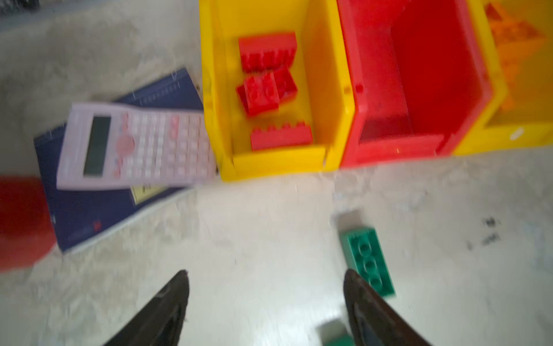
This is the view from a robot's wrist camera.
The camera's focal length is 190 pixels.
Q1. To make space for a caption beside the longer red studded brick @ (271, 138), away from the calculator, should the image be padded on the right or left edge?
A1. Right.

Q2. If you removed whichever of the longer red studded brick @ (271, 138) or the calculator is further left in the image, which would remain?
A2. The longer red studded brick.

